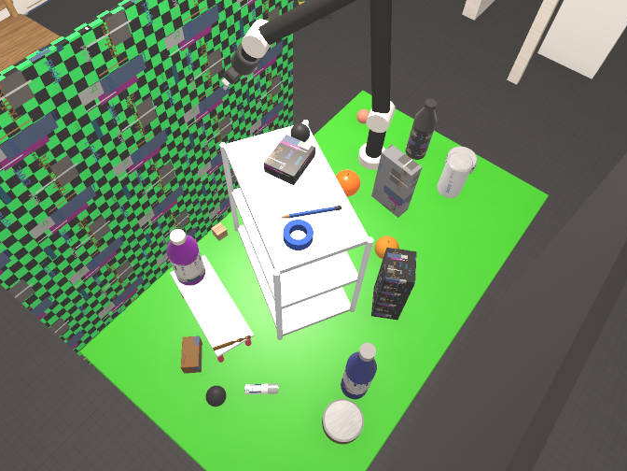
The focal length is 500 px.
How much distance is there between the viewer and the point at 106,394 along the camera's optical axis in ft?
5.650

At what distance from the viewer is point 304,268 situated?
41.94 inches

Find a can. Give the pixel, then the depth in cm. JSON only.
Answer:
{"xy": [342, 421], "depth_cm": 103.2}

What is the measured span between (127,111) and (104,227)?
0.356 metres

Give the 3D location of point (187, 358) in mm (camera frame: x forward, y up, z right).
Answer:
(1083, -263, -270)

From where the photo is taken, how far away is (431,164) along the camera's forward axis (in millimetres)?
1444

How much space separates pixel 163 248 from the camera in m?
1.736

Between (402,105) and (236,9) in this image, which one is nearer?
(236,9)

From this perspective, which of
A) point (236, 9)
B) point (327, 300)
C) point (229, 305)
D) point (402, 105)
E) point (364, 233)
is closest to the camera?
point (364, 233)

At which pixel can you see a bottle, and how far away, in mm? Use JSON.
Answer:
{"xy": [422, 131], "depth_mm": 1355}

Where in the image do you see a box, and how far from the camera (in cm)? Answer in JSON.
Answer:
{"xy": [289, 159], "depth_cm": 98.3}

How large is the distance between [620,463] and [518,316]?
97.5cm

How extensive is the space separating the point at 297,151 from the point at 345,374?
0.453 metres

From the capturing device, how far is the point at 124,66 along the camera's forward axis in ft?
3.820

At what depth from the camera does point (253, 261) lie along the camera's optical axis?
1.246 m

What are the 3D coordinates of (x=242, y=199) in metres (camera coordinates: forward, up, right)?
(1.152, 0.082, -0.162)

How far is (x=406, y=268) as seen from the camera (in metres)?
1.038

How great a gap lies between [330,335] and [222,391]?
272mm

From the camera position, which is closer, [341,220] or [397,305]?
[341,220]

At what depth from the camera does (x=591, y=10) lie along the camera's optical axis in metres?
2.436
